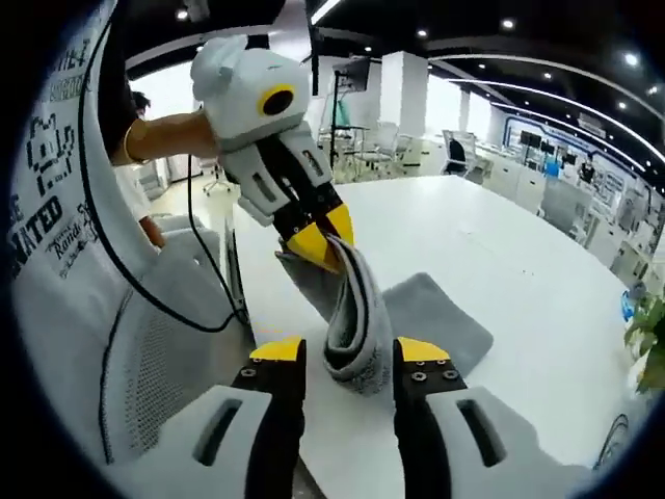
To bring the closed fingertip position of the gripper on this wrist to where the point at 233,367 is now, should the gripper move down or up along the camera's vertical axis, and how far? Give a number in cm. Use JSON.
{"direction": "down", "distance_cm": 11.0}

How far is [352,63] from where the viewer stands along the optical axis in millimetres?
1499

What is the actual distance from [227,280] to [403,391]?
429 mm

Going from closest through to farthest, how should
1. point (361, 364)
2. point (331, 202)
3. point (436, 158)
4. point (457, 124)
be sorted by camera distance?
point (361, 364), point (331, 202), point (436, 158), point (457, 124)

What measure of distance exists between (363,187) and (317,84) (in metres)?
0.520

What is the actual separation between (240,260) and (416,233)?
0.428m

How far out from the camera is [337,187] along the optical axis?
0.810 m

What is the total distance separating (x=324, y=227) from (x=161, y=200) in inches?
167.10

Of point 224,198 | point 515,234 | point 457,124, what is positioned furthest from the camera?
point 457,124

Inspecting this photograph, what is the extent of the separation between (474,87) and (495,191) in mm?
4949

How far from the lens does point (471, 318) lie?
0.301 meters

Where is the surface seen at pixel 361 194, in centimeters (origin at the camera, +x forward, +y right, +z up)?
(75.5, 6.0, 16.9)

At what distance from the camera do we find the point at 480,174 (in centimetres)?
249.1

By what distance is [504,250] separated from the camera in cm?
49.8

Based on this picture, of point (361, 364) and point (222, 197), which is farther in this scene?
point (222, 197)

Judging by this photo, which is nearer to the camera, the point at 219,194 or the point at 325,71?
the point at 219,194

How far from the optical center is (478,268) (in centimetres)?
43.0

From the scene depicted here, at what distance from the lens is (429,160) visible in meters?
3.591

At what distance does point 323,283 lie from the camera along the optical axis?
0.614 feet

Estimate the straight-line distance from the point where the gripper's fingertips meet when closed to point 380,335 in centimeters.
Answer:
1.2

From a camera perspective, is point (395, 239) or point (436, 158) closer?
point (395, 239)

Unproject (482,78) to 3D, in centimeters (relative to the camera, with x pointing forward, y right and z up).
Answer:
(363.3, 361.8, 430.6)

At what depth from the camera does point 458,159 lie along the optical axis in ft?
7.270

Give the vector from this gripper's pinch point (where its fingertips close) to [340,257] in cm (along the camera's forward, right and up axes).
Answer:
(3.9, -1.4, 4.5)

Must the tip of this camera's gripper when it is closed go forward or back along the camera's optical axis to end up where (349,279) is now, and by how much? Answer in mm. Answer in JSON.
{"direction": "forward", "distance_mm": 27}

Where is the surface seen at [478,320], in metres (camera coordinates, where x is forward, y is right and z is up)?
(0.313, 0.233, -0.134)

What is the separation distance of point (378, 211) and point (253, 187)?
527 mm
